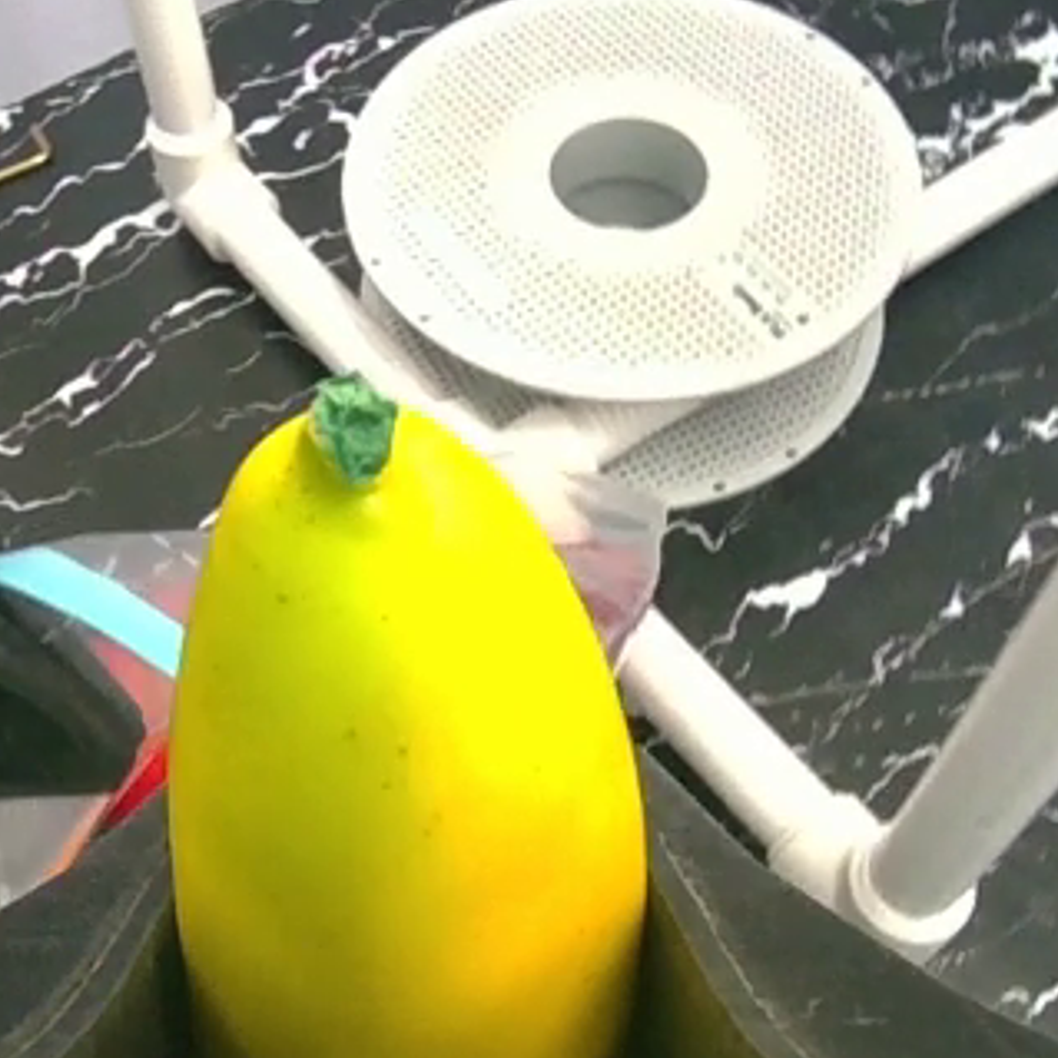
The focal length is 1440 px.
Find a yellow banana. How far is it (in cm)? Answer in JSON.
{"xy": [406, 777], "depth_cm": 9.1}
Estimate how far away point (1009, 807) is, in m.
0.310
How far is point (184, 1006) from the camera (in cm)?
10.7
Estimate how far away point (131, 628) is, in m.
0.212
